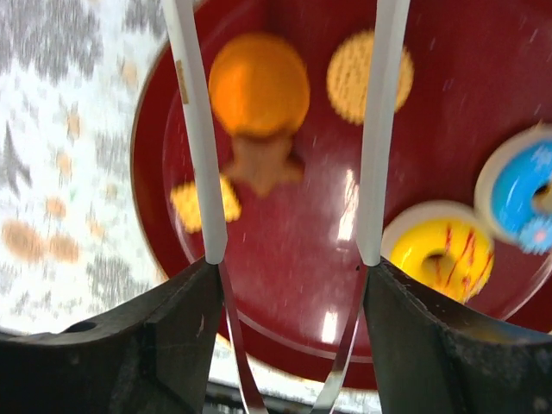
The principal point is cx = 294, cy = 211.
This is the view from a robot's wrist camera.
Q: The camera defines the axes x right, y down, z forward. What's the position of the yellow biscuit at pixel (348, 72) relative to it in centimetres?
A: (3.1, -7.9, 21.2)
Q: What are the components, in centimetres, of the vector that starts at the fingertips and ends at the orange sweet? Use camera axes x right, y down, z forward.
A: (-1.9, -9.4, 6.0)
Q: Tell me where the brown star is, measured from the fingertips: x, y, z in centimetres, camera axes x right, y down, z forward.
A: (-1.9, -4.6, 8.4)
